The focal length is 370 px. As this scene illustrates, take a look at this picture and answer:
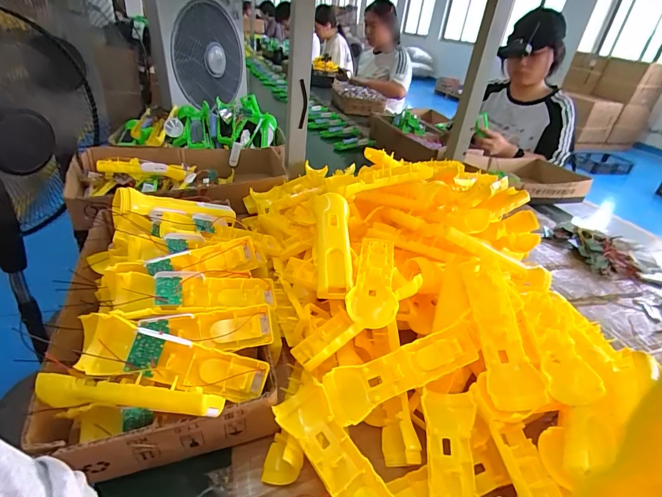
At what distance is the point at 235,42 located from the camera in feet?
3.874

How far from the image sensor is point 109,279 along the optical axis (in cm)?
38.4

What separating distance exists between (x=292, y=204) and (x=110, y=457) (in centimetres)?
42.9

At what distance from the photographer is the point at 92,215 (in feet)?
2.225

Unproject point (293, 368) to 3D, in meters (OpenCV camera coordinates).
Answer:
(-0.045, 0.147, 0.453)

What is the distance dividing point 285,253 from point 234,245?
12.2 cm

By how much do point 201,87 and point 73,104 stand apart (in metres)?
0.460

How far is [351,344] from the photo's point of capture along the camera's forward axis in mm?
417

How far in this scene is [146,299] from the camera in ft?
1.225

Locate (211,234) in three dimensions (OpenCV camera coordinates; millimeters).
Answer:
(-159, -18, 494)

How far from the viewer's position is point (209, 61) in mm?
1119

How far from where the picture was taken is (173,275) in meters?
0.394

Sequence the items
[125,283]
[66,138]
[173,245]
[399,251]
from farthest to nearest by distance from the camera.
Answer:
[66,138] → [399,251] → [173,245] → [125,283]

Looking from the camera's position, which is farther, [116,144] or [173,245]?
[116,144]

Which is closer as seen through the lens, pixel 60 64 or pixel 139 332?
pixel 139 332

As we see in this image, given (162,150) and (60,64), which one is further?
(162,150)

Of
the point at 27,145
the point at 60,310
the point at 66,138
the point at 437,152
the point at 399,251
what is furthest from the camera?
the point at 437,152

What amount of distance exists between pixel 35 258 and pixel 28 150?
0.310m

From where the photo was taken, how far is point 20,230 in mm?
814

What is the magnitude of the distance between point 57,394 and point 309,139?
46.32 inches

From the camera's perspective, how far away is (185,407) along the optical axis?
304 mm

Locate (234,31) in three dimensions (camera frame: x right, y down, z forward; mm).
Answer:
(-302, -680, 1163)

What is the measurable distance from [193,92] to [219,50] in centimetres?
15.8
